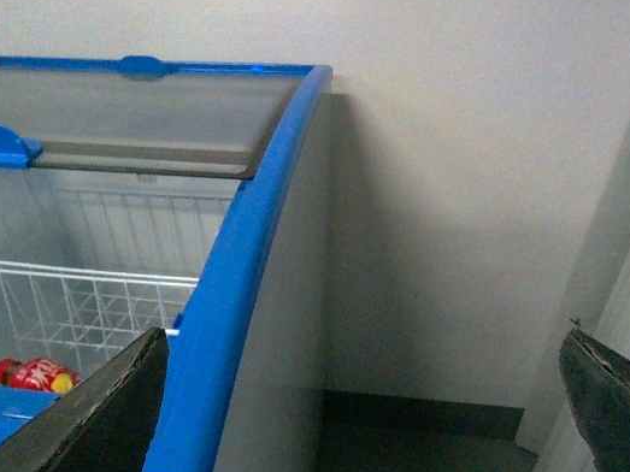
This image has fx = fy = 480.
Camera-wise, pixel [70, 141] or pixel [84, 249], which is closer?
pixel [70, 141]
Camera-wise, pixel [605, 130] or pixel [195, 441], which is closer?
pixel [195, 441]
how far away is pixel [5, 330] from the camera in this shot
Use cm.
70.8
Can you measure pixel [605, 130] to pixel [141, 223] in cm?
72.1
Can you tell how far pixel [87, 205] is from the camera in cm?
78.5
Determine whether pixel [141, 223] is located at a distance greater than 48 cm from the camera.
Yes
